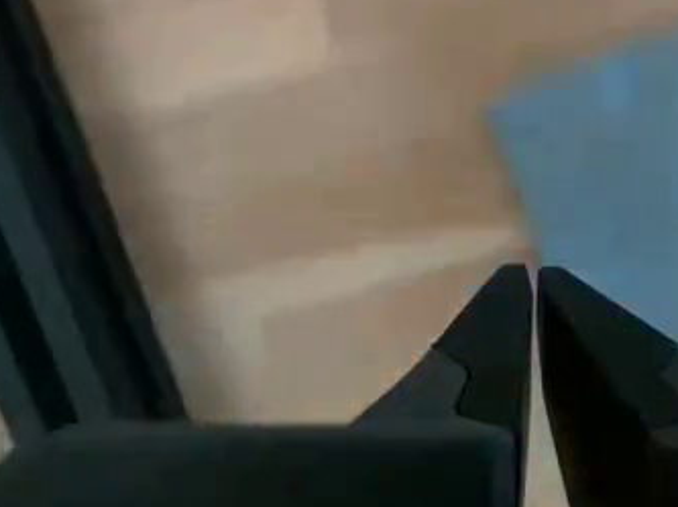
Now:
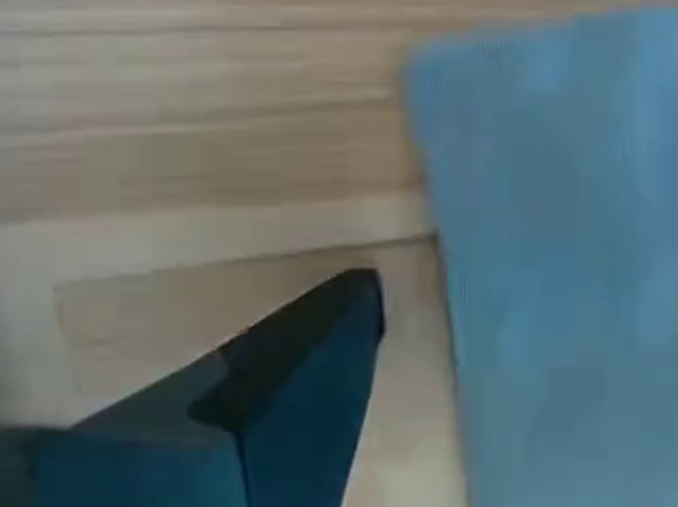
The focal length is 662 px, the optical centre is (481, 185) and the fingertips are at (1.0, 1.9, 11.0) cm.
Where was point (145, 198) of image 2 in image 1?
[316, 242]
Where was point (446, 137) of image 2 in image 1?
[535, 168]
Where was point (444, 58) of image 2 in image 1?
[519, 100]
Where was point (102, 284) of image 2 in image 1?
[293, 310]
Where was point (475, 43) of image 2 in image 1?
[544, 82]
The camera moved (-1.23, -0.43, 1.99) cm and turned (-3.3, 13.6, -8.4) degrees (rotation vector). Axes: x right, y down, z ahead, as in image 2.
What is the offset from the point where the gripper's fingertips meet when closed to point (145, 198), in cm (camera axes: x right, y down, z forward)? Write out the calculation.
In image 1: (316, 242)
Lens distortion: small
Corrected for the turn = (316, 242) rotated by (3.3, -13.6, 8.4) degrees = (132, 168)
Parallax in y = 168 - 198 = -30 px
Pixels from centre = 168 - 185 = -17 px
Depth = (focal length × move down - pixels from centre × move ahead) / parallax = (662 × (-0.43) - (-17) × 1.99) / (-30) = (-284.66 - (-33.83)) / (-30) = -250.83 / (-30) = 8.4 cm
Right of the camera = (x - centre x) × depth / focal length = (145 - 481) × 8.4 / 662 = -4.3 cm
Down from the camera = (y - centre y) × depth / focal length = (198 - 185) × 8.4 / 662 = 0.2 cm
Offset = (right, down, depth) - fingertips = (-4.3, 0.2, 8.4) - (1.0, 1.9, 11.0) = (-5.3, -1.7, -2.6) cm
Between the fingers? no
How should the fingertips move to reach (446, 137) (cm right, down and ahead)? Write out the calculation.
In image 1: (535, 168)
Lens distortion: small
Corrected for the turn = (535, 168) rotated by (3.3, -13.6, 8.4) degrees = (382, 126)
Parallax in x = 382 - 446 = -64 px
Pixels from centre = 382 - 481 = -99 px
Depth = (focal length × move right - pixels from centre × move ahead) / parallax = (662 × (-1.23) - (-99) × 1.99) / (-64) = (-814.26 - (-197.01)) / (-64) = -617.25 / (-64) = 9.6 cm
Right of the camera = (x - centre x) × depth / focal length = (446 - 481) × 9.6 / 662 = -0.5 cm
Down from the camera = (y - centre y) × depth / focal length = (137 - 185) × 9.6 / 662 = -0.7 cm
Offset = (right, down, depth) - fingertips = (-0.5, -0.7, 9.6) - (1.0, 1.9, 11.0) = (-1.5, -2.6, -1.4) cm
Between the fingers? no
